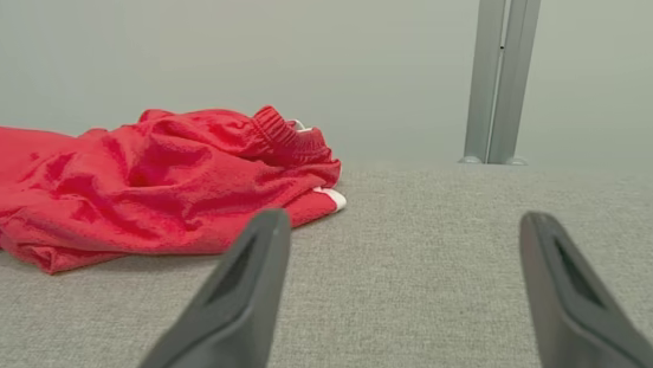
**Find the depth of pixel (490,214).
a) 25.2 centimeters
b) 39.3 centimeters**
b

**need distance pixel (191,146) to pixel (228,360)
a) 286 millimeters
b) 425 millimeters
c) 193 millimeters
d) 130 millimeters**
a

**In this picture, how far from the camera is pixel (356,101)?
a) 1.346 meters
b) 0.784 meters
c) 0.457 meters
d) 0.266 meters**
b

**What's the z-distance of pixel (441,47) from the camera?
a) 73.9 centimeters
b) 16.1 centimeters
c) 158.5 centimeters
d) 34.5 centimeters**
a

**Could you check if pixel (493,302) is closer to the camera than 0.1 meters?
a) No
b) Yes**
a

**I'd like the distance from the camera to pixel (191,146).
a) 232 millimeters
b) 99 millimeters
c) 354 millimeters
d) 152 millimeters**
c

